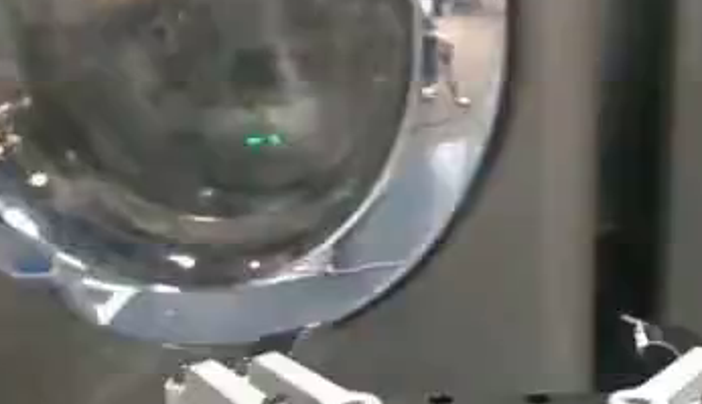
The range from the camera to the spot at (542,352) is 60.9 cm.
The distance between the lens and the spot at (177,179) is 67.1 cm.
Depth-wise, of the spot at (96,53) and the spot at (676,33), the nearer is the spot at (676,33).
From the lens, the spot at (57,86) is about 66.6 cm away.
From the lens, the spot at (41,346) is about 74.5 cm away.
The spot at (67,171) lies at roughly 66.9 cm from the camera.
